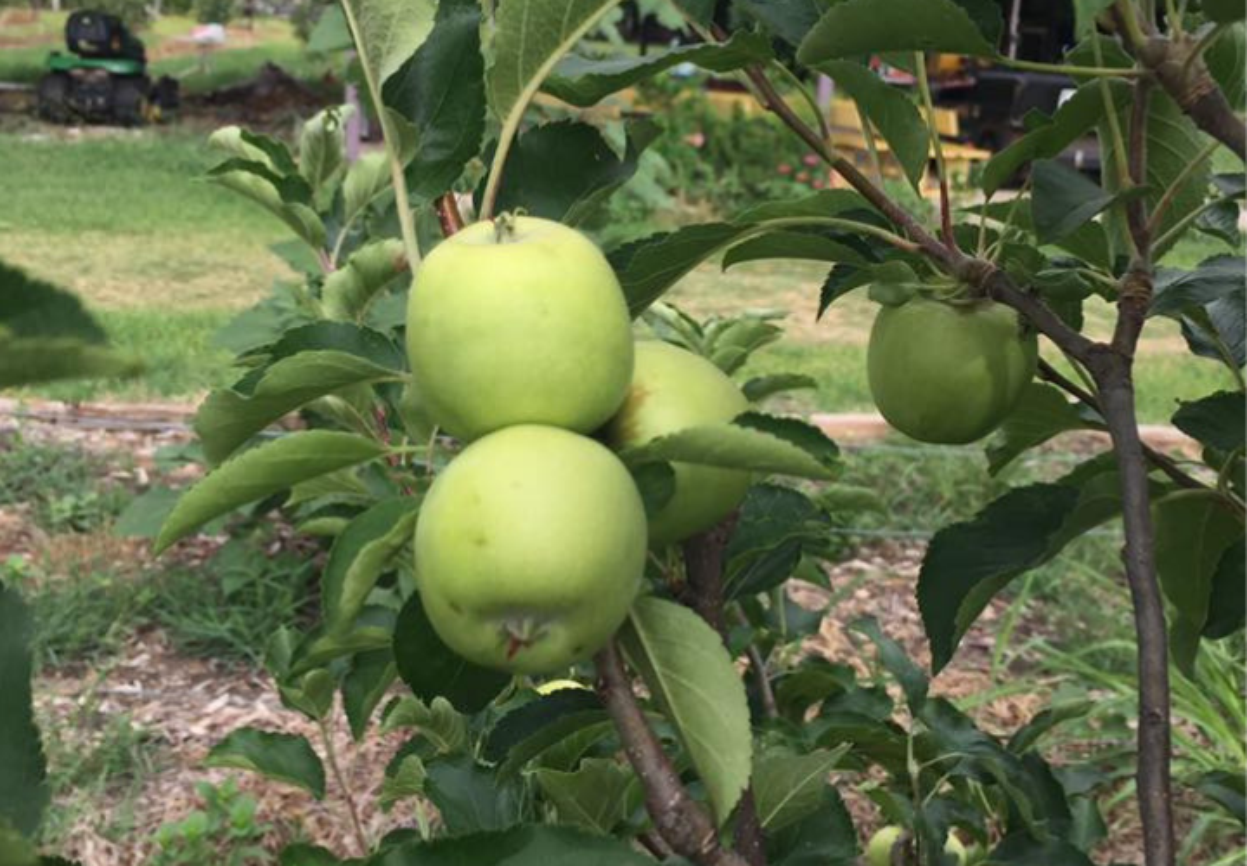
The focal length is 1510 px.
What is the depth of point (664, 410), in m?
0.700
